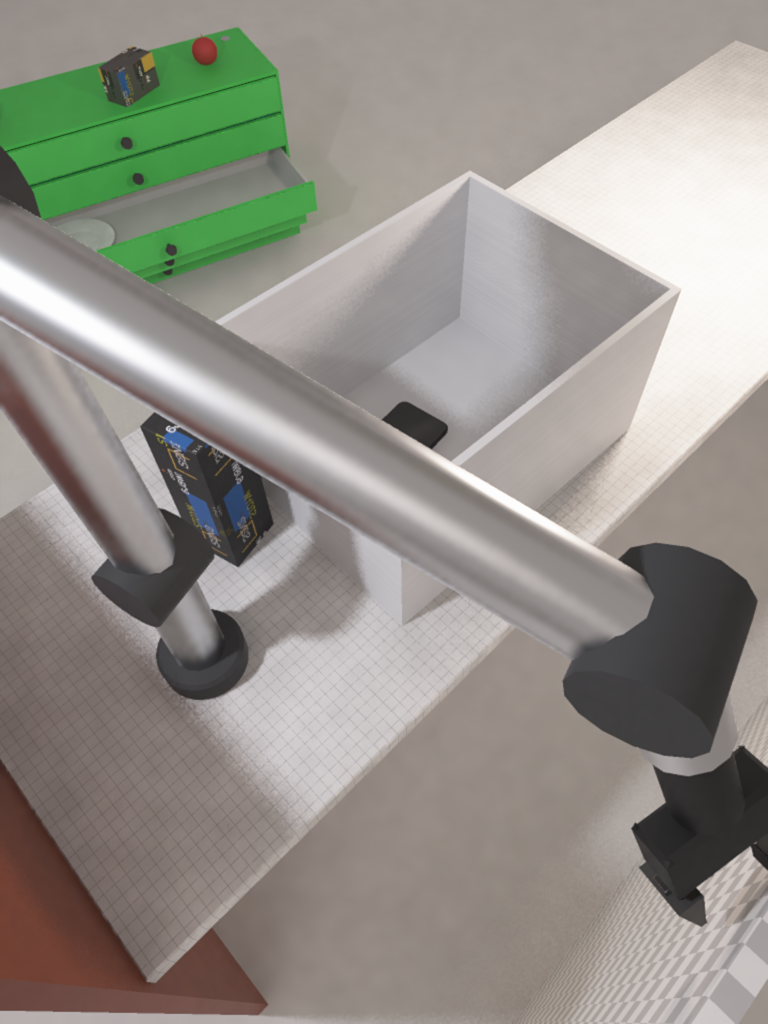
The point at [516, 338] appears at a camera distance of 101 centimetres.
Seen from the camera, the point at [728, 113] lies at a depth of 136 centimetres.
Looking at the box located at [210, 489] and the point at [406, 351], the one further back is the point at [406, 351].
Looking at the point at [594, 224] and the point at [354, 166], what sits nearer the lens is the point at [594, 224].
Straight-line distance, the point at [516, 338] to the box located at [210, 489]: 49 centimetres.
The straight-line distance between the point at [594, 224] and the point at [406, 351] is 41 centimetres.
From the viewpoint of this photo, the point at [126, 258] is 182 centimetres away.
